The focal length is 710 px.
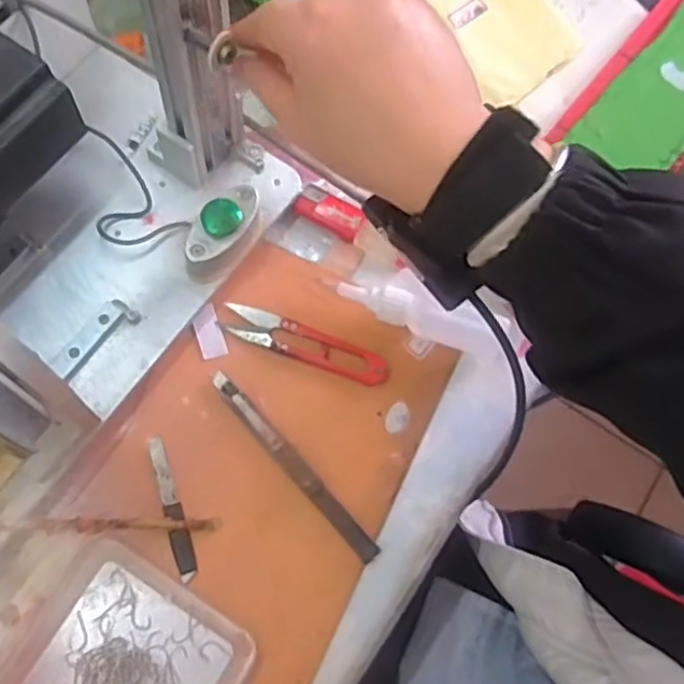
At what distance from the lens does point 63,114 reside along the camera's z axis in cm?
36.1

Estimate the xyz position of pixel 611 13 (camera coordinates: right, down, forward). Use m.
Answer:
(0.198, -0.243, 0.537)

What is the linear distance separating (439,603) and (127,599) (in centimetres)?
21.5

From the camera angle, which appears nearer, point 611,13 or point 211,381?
point 211,381

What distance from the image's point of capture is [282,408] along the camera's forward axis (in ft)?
1.382

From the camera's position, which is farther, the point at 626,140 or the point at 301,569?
the point at 626,140

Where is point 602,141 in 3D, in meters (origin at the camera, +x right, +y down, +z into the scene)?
(0.168, -0.131, 0.474)

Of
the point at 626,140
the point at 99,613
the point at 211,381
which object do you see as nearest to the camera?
the point at 99,613

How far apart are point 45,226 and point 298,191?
0.524 ft

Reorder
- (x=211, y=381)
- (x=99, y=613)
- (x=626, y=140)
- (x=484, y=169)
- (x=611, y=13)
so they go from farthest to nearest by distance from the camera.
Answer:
1. (x=611, y=13)
2. (x=626, y=140)
3. (x=211, y=381)
4. (x=99, y=613)
5. (x=484, y=169)

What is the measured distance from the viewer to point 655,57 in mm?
503

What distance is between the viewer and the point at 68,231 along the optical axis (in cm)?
43.0

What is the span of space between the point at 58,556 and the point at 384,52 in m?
0.309

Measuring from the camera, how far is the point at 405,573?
0.403 metres

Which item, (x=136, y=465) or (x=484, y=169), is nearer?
(x=484, y=169)

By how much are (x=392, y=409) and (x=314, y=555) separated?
96mm

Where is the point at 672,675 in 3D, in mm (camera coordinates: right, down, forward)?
(127, 129, 289)

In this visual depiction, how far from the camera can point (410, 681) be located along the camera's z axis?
0.463 m

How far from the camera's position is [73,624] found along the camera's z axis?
375 mm

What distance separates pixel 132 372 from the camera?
405 mm

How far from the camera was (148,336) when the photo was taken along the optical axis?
1.353 feet

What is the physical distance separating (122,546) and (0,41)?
10.73 inches

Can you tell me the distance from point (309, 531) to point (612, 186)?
0.235 metres
